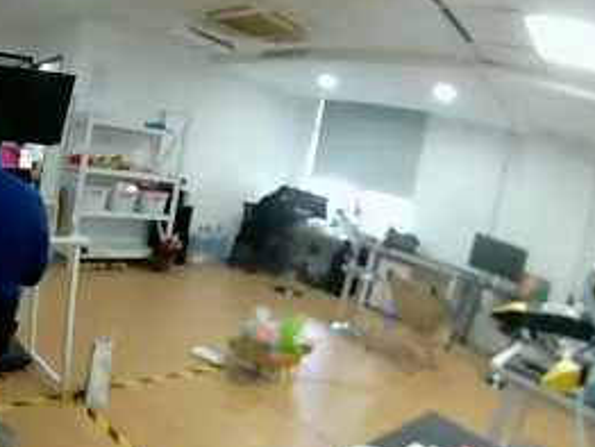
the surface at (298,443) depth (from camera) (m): 2.057
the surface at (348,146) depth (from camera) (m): 5.935
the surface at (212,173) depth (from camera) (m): 5.544
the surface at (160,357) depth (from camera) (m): 2.634
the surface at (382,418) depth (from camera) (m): 2.560
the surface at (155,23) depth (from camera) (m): 4.439
